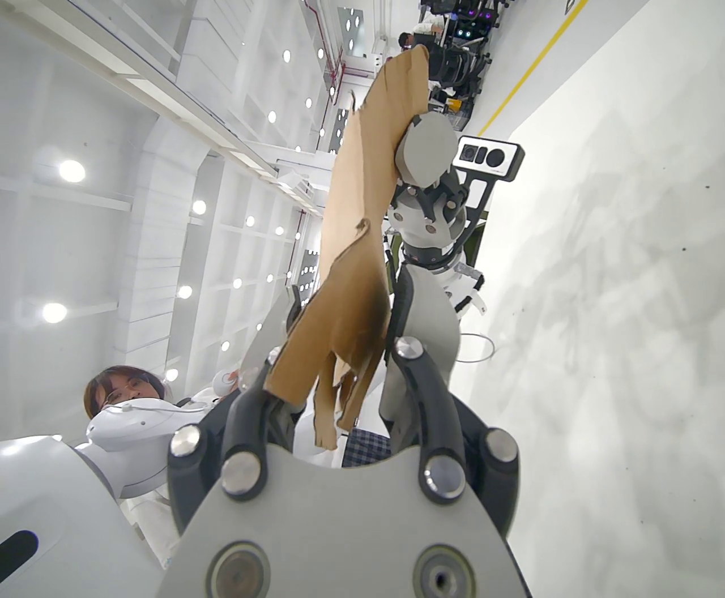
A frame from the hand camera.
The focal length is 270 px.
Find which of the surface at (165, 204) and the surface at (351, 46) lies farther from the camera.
the surface at (351, 46)
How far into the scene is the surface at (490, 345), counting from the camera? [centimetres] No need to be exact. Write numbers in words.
forty-four centimetres
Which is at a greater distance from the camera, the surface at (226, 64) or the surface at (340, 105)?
the surface at (340, 105)
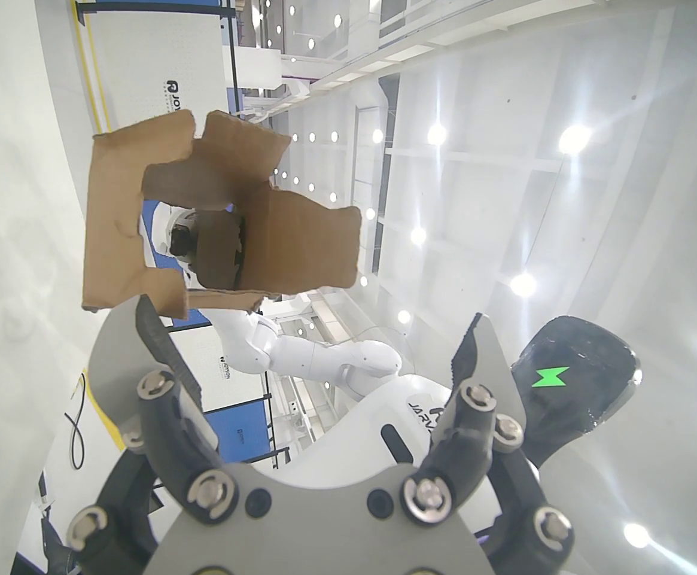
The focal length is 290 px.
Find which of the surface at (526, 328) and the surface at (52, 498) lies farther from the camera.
the surface at (526, 328)
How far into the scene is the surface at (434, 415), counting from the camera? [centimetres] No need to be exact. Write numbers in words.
forty-one centimetres
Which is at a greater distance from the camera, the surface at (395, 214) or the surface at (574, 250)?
the surface at (395, 214)
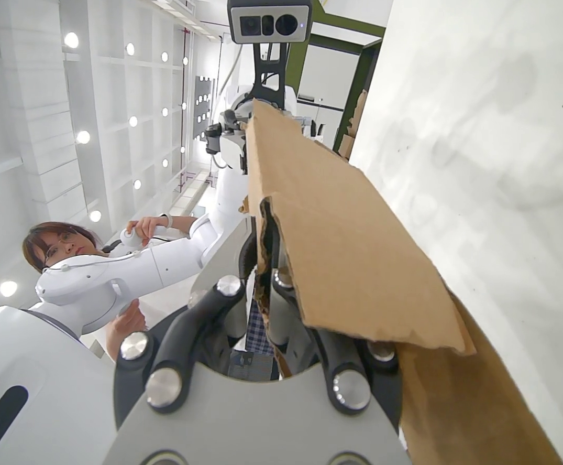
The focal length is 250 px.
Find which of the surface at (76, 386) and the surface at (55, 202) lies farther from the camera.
the surface at (55, 202)
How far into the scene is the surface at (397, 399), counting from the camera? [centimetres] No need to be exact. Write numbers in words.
six centimetres
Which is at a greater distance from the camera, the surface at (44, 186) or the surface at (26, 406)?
the surface at (44, 186)
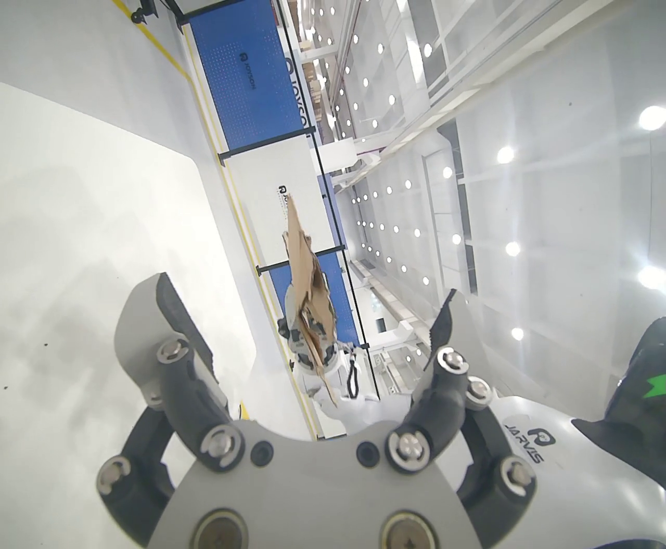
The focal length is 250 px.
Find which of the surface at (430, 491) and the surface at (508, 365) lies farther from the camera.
the surface at (508, 365)
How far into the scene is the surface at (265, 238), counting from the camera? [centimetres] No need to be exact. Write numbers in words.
three hundred fifteen centimetres
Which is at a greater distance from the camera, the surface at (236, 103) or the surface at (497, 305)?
the surface at (497, 305)
